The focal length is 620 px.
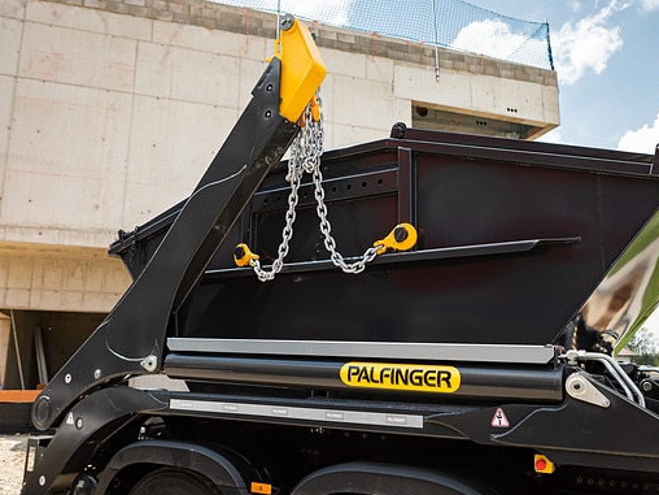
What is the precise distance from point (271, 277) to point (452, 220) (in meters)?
1.04

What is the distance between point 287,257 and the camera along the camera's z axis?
3537mm

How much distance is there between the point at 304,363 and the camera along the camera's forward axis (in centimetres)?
306

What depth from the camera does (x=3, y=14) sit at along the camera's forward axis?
42.9 feet

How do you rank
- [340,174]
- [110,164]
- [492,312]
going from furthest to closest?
[110,164] > [340,174] > [492,312]

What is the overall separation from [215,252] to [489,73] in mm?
14543

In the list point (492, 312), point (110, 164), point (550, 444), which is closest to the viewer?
point (550, 444)

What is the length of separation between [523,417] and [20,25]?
14.0 m

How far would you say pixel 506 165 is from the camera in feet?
9.60

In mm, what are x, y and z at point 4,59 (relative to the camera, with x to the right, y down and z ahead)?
(-6663, -3859, 12942)

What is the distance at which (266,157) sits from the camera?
340 cm

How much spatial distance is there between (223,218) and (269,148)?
1.53 ft

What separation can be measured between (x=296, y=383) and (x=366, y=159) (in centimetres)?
122

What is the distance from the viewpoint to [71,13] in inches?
530

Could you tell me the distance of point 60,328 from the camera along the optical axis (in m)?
23.3

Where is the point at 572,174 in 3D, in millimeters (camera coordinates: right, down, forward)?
(1091, -326, 2762)

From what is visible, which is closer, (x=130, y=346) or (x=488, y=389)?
(x=488, y=389)

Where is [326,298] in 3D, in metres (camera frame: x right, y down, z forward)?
(-0.02, 0.27, 3.31)

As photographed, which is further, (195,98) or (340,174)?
(195,98)

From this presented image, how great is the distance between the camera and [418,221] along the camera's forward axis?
10.1 ft

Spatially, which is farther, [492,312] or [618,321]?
[618,321]

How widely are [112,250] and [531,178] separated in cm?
307

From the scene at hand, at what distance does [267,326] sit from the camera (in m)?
3.50
